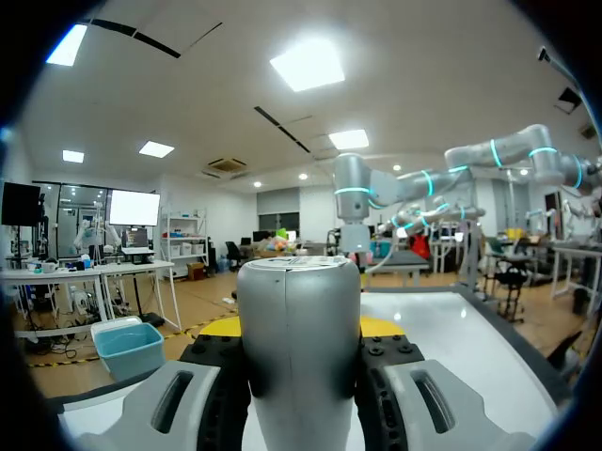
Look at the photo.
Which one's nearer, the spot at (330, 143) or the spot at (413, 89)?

The spot at (413, 89).

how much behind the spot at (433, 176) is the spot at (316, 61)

0.74m.

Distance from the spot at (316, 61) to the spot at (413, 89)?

1.21m.

